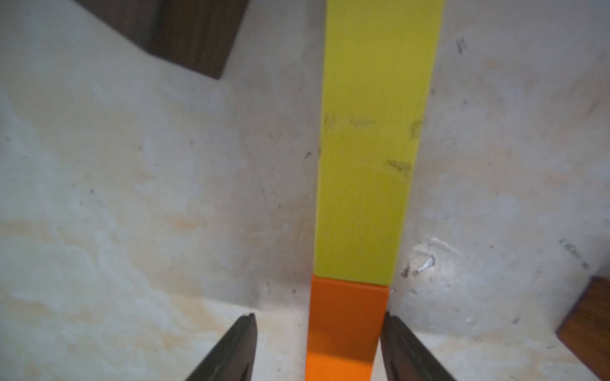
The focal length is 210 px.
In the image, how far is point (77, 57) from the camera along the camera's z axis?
7.6 cm

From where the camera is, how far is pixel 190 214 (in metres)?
0.090

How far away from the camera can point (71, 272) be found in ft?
0.363

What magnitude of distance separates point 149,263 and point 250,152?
7.5 centimetres

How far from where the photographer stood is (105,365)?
0.435 feet

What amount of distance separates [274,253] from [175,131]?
0.193ft

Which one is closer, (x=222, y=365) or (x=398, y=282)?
(x=222, y=365)

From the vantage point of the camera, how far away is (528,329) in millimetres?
87

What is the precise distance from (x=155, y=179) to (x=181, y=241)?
0.089 feet

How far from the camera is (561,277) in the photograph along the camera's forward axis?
0.256 feet

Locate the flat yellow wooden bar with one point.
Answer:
(369, 149)

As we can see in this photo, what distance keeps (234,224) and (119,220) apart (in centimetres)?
5.5

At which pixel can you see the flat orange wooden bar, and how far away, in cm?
[346, 317], 8.0 cm

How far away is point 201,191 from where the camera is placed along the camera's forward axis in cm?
8.6

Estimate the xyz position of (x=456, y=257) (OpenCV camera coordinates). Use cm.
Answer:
(5.5, 2.0, 8.1)

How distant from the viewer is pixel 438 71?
6.3 centimetres

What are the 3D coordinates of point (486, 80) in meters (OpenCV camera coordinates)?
(0.051, -0.033, 0.062)

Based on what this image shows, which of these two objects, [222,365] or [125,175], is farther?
[125,175]
